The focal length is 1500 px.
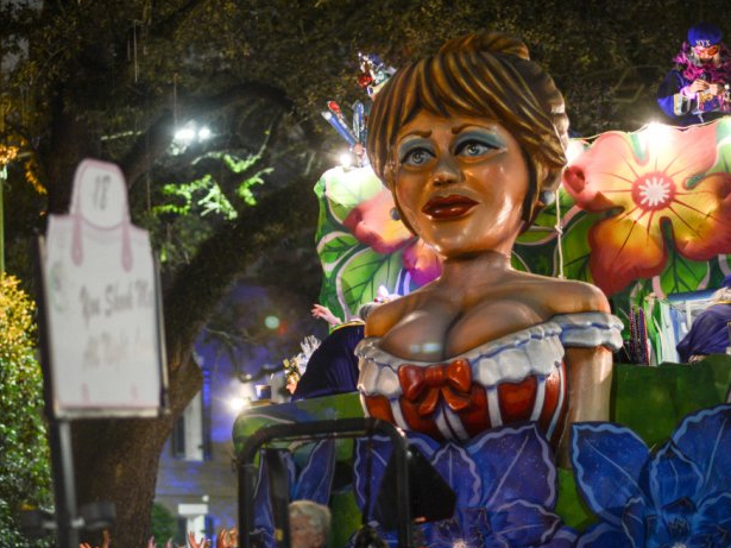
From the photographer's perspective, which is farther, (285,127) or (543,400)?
(285,127)

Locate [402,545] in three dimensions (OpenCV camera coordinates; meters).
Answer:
(0.15, 1.09, 6.06)

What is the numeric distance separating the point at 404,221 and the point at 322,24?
1007 centimetres

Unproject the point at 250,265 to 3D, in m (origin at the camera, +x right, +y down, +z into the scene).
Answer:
(-1.46, -0.11, 18.91)

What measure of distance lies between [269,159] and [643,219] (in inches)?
534

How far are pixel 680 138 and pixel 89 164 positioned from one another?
19.2 feet

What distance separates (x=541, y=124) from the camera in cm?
783

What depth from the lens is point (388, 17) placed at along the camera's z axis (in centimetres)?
1650

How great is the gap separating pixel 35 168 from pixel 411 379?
1220cm

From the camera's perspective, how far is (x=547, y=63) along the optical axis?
1709 cm

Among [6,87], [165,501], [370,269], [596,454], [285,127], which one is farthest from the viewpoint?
[165,501]

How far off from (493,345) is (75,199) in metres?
3.26

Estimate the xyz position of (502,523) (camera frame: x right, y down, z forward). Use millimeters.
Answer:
(633, 1157, 6977)

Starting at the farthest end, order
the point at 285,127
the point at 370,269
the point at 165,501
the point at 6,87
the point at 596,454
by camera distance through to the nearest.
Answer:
1. the point at 165,501
2. the point at 285,127
3. the point at 6,87
4. the point at 370,269
5. the point at 596,454

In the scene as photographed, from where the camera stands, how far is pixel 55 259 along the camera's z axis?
4218 millimetres

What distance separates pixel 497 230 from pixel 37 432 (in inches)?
521

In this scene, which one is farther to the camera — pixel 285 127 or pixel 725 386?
pixel 285 127

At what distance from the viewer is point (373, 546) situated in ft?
21.6

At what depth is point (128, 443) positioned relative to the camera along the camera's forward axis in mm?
17324

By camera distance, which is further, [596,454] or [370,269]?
[370,269]

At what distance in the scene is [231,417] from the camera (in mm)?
40571

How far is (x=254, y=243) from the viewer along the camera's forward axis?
18577mm

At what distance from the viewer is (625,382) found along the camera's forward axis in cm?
744
